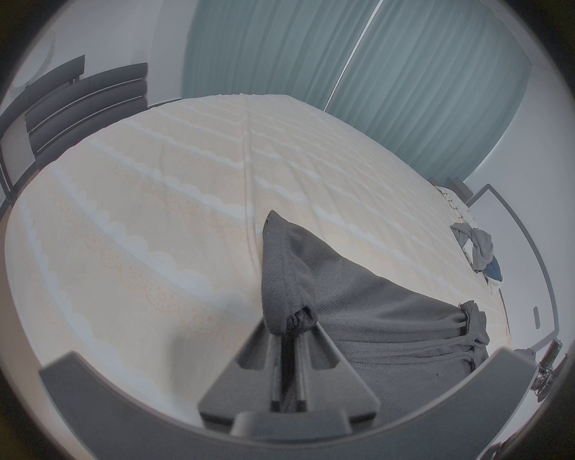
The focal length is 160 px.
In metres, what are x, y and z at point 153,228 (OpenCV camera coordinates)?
(-0.109, -0.001, 0.103)

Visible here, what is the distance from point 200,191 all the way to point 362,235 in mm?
200

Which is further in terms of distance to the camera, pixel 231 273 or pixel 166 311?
pixel 231 273

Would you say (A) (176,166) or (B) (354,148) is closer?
(A) (176,166)

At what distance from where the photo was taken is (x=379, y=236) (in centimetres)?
20.9

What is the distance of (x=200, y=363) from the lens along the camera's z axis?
6.7cm

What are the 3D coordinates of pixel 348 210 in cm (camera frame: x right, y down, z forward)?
(9.1, -2.9, 21.7)

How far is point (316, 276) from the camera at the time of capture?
0.136 m

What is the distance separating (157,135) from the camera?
17.5 centimetres

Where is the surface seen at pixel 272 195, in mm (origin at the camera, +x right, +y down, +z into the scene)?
(-17, -40, 175)

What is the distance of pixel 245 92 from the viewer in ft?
3.805

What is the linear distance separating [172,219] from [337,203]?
0.657 feet

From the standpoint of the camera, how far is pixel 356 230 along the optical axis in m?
0.196

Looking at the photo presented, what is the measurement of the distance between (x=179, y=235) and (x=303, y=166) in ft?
0.690

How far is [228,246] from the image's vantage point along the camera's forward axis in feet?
0.395

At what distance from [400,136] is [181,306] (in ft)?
5.622

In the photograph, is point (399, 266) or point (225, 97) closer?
point (399, 266)

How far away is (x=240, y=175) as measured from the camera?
0.177 metres

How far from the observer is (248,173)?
18.3 cm

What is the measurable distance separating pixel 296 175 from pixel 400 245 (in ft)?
0.663

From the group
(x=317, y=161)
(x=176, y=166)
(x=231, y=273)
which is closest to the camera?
(x=231, y=273)

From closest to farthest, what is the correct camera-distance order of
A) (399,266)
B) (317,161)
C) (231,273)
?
(231,273), (399,266), (317,161)

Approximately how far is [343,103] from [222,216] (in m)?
1.483
